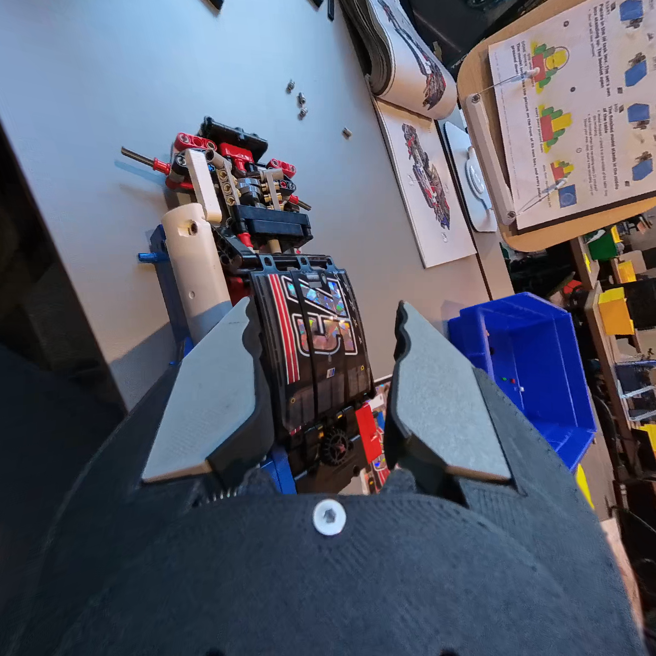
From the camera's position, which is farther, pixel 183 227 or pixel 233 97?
pixel 233 97

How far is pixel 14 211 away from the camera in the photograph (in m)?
0.25

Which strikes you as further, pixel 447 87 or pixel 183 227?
pixel 447 87

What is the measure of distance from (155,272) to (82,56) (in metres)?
0.13

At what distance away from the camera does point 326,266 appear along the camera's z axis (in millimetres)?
181

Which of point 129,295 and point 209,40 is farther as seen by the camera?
point 209,40

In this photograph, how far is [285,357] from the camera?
135 mm

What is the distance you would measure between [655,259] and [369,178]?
5826mm

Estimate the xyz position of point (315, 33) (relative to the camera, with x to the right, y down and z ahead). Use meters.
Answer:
(-0.014, -0.337, 0.316)

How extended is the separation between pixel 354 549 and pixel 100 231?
0.19 m

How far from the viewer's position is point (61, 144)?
5.82 inches

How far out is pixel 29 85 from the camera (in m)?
0.14

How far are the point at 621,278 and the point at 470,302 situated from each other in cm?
423.5

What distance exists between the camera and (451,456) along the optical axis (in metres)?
0.06

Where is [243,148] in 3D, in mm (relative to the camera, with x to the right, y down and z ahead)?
(-59, -125, 192)

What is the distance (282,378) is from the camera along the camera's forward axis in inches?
5.21

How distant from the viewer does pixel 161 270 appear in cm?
16.9
